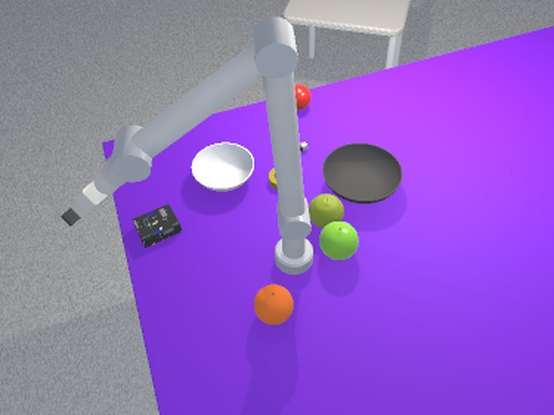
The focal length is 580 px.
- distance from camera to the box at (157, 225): 1.2 meters
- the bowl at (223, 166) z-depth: 1.4 meters
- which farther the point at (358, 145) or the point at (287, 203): The point at (358, 145)
